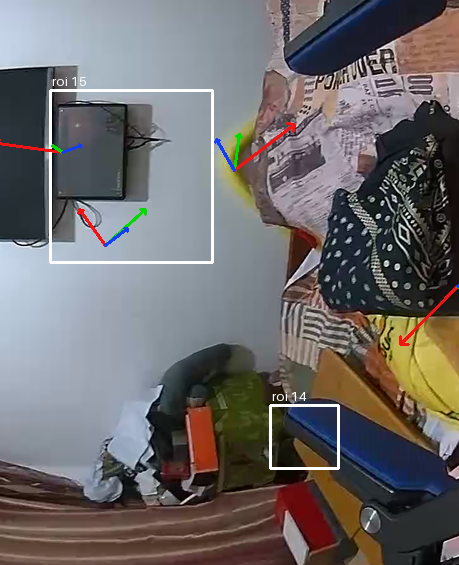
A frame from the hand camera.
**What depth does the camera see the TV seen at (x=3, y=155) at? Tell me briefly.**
The depth is 1.3 metres.

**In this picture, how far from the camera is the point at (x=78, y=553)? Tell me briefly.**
Roughly 1.3 metres.

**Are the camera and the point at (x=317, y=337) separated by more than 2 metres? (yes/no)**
No

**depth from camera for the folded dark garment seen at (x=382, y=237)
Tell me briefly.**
Approximately 0.5 metres.

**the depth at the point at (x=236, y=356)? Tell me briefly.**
Around 1.9 metres.

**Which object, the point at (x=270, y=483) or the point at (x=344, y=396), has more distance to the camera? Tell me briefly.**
the point at (x=270, y=483)

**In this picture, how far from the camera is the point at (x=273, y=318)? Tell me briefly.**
About 1.9 metres.

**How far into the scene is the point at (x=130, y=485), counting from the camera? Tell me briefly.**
1.8 metres, roughly.

